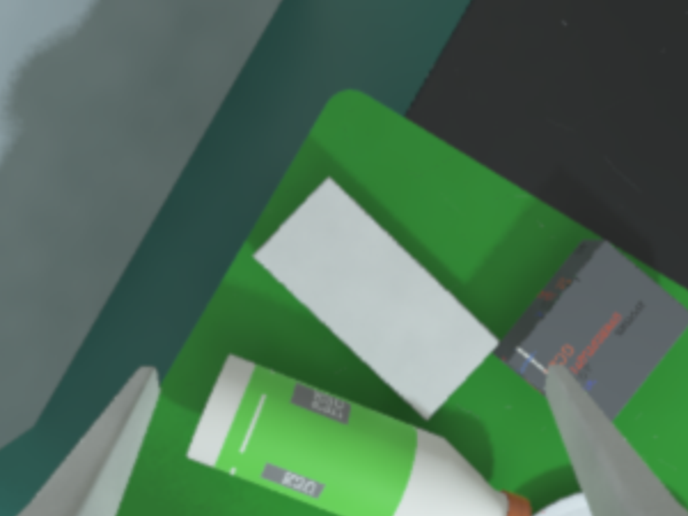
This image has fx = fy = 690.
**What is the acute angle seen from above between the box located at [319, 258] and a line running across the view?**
About 44°.

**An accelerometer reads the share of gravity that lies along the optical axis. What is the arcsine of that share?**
About 87°.

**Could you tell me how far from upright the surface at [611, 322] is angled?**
About 90°.

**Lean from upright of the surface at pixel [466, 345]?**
About 90°.

